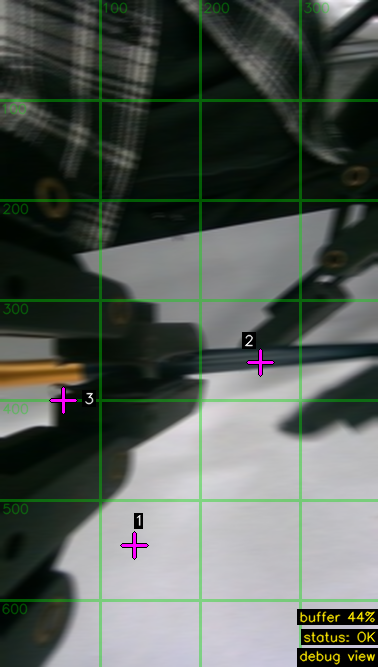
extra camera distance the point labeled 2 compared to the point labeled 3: 2.1 centimeters
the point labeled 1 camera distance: 15.0 centimeters
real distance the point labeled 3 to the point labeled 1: 10.6 centimeters
